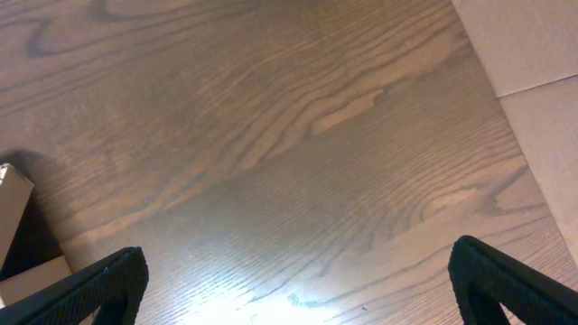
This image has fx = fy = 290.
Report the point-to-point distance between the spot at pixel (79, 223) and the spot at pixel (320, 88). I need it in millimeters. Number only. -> 364
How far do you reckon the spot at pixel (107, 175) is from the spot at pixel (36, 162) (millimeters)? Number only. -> 90
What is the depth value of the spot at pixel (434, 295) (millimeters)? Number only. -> 417
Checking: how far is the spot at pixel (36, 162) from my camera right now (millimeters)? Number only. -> 372
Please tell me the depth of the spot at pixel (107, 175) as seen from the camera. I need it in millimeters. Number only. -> 380
